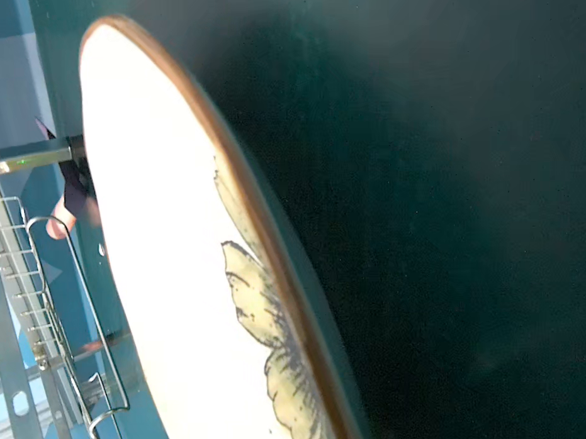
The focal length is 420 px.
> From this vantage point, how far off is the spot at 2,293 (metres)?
0.258 m
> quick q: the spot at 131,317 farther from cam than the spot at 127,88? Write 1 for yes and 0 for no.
1
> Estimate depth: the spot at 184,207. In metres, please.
0.147 m
